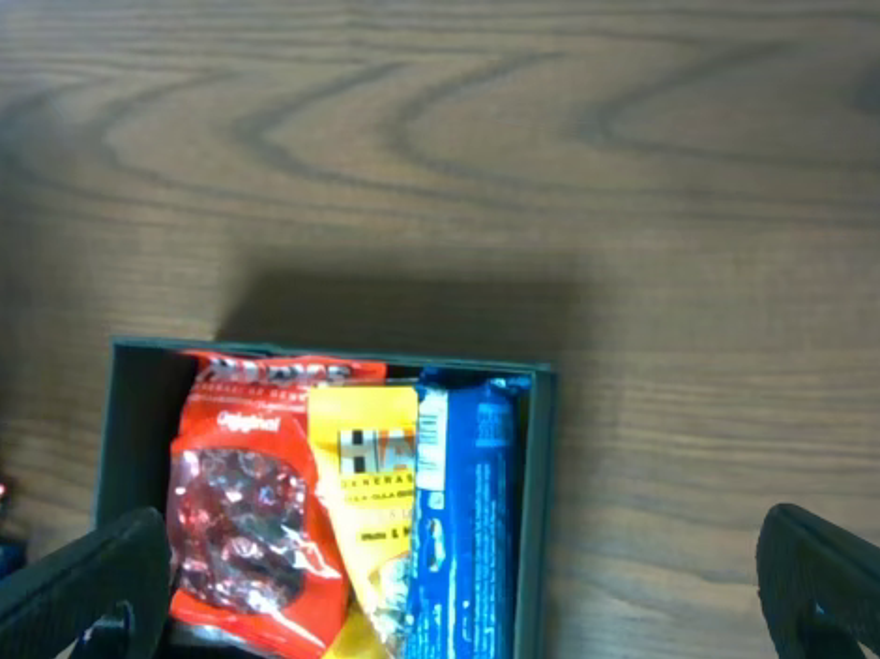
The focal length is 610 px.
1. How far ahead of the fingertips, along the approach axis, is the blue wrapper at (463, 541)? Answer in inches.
Close to 4.4 in.
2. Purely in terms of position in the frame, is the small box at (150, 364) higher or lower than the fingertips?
In the frame, the small box at (150, 364) appears higher than the fingertips.
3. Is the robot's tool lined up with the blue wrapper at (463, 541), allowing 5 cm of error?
No.
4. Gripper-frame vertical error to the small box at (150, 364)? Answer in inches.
For the arm to point straight at the small box at (150, 364), its up/down shift in the gripper's frame is 2.5 in down.
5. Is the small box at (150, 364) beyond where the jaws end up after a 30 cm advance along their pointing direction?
No.
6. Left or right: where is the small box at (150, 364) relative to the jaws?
Left, that's it.
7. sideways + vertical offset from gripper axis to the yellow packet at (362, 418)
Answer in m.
You'd move 0.044 m to the left and 0.081 m down.
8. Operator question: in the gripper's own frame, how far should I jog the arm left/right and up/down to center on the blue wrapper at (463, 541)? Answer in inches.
The sideways and vertical offset from the gripper's axis to the blue wrapper at (463, 541) is 0.1 in to the right and 4.0 in down.
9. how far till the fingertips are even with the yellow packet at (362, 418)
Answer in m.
0.168 m more.
